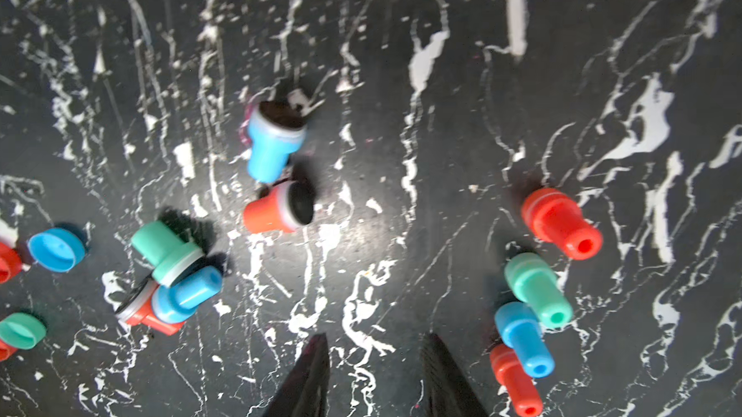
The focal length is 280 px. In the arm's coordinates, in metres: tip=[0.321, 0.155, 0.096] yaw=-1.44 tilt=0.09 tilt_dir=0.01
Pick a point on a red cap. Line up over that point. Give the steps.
Red cap: pixel (557, 224)
Going straight down, the gripper lands at: (378, 222)
Gap right in the picture ≈ 0.093 m
Gap up in the picture ≈ 0.013 m
Picture right, in the arm's axes = (cos(yaw), sin(yaw)) = (cos(-1.44), sin(-1.44)) = (0.130, -0.991)
Picture up, in the arm's axes = (-sin(yaw), cos(yaw)) = (0.991, 0.130)
Move = gap right * picture right + gap up * picture up = 0.093 * (0.130, -0.991) + 0.013 * (0.991, 0.130) = (0.025, -0.090) m
Target = tip + move = (0.321, 0.155) + (0.025, -0.090) = (0.346, 0.065) m
Length of the move = sqrt(0.025^2 + (-0.090)^2) = 0.093 m
Lined up before the move (within 0.02 m)? 0.093 >= 0.02, so no
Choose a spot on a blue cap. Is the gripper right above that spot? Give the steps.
Blue cap: pixel (56, 249)
Going straight down, the gripper lands at: (378, 222)
Gap right in the picture ≈ -0.208 m
Gap up in the picture ≈ -0.018 m
Picture right, in the arm's axes = (cos(yaw), sin(yaw)) = (cos(-1.44), sin(-1.44)) = (0.130, -0.991)
Picture up, in the arm's axes = (-sin(yaw), cos(yaw)) = (0.991, 0.130)
Move = gap right * picture right + gap up * picture up = -0.208 * (0.130, -0.991) + (-0.018) * (0.991, 0.130) = (-0.045, 0.204) m
Target = tip + move = (0.321, 0.155) + (-0.045, 0.204) = (0.276, 0.359) m
Length of the move = sqrt((-0.045)^2 + 0.204^2) = 0.209 m
Lined up (within 0.02 m)? 0.209 >= 0.02, so no
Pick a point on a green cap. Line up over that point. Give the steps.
Green cap: pixel (529, 275)
Going straight down, the gripper lands at: (378, 222)
Gap right in the picture ≈ 0.092 m
Gap up in the picture ≈ -0.025 m
Picture right, in the arm's axes = (cos(yaw), sin(yaw)) = (cos(-1.44), sin(-1.44)) = (0.130, -0.991)
Picture up, in the arm's axes = (-sin(yaw), cos(yaw)) = (0.991, 0.130)
Move = gap right * picture right + gap up * picture up = 0.092 * (0.130, -0.991) + (-0.025) * (0.991, 0.130) = (-0.013, -0.094) m
Target = tip + move = (0.321, 0.155) + (-0.013, -0.094) = (0.308, 0.061) m
Length of the move = sqrt((-0.013)^2 + (-0.094)^2) = 0.095 m
Lined up before the move (within 0.02 m)? 0.095 >= 0.02, so no
